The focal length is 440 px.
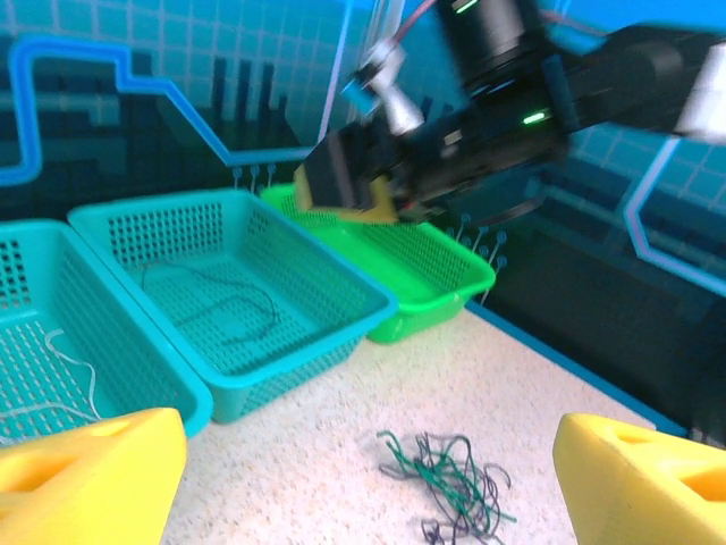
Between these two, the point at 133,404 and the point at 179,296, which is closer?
the point at 133,404

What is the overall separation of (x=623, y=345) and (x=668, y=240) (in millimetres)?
179

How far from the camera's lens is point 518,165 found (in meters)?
0.315

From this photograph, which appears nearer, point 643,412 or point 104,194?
point 104,194

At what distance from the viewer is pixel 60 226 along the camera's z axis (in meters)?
0.495

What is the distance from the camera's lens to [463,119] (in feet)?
1.026

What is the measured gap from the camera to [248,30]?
0.612m

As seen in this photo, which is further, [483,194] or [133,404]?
[483,194]

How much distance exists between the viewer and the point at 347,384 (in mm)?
553

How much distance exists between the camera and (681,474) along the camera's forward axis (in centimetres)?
7.0

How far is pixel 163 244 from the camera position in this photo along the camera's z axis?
2.064 feet

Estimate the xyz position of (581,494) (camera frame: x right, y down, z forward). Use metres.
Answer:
(0.042, 0.042, 0.083)

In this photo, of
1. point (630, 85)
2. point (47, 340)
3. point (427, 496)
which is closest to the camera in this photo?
point (630, 85)

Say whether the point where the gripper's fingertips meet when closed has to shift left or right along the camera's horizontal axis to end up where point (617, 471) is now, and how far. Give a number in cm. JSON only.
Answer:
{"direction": "right", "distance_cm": 4.1}

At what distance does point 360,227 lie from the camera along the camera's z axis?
35.18 inches

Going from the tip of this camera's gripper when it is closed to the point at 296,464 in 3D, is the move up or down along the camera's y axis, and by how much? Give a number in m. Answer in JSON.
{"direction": "down", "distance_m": 0.159}

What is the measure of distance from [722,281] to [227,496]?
2.198 ft

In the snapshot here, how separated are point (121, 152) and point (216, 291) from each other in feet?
0.713

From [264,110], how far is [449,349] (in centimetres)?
47.2

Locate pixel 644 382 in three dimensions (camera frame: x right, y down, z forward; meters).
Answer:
(0.443, 0.173, 0.687)

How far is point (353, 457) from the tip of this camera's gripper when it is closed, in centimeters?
40.5

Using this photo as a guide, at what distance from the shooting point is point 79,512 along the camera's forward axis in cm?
6.3

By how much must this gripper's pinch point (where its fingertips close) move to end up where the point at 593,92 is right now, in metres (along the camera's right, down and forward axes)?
(0.134, -0.139, 0.164)

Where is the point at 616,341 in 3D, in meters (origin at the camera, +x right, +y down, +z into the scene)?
(0.404, 0.110, 0.697)

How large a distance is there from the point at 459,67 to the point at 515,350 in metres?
0.526

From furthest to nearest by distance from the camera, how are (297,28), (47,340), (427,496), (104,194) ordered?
(297,28), (104,194), (47,340), (427,496)

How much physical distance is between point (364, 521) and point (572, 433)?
0.381 m
